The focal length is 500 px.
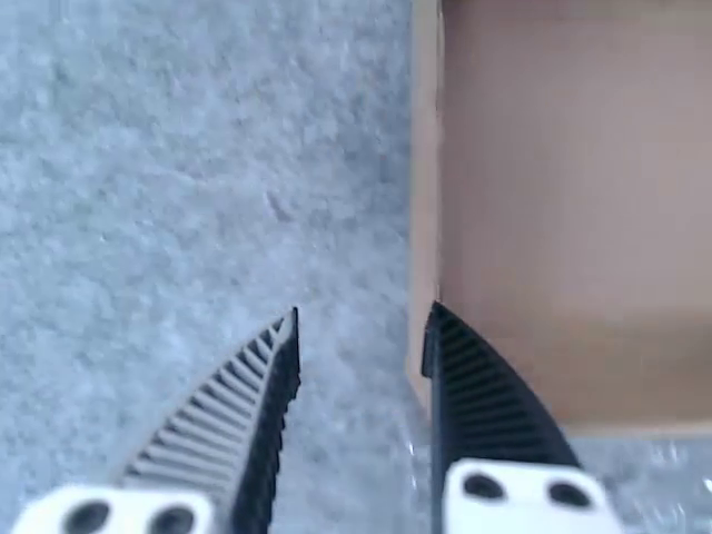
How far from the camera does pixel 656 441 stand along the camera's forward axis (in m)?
0.200

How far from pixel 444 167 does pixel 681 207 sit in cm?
9.3

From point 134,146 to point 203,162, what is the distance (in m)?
0.028

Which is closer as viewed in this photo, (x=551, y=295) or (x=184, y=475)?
(x=184, y=475)

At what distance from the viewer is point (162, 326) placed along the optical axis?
191mm

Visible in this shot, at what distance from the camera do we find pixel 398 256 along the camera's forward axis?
0.648 feet

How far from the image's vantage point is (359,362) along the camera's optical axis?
0.199 metres

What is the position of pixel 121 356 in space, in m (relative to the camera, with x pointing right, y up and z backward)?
(-0.089, -0.032, -0.191)

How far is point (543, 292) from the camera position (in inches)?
7.83

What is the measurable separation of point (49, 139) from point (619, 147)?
22.2cm

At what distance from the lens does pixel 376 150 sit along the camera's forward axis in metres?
0.194

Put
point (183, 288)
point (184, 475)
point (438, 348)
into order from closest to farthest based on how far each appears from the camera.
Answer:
point (184, 475), point (438, 348), point (183, 288)

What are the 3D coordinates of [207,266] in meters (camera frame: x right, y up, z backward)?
(-0.056, 0.002, -0.191)

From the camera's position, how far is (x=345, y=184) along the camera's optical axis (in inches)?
7.67

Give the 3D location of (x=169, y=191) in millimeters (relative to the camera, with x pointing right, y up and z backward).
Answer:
(-71, 31, -192)

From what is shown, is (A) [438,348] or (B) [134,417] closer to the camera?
(A) [438,348]

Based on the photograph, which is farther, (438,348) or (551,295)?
(551,295)

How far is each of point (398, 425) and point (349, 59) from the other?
0.145 metres

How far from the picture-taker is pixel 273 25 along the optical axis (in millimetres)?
189

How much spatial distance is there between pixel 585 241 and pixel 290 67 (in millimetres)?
133

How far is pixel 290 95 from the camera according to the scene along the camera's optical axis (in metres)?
0.191

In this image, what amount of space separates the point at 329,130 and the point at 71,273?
11.2 centimetres

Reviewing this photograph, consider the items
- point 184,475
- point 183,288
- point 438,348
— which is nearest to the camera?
point 184,475
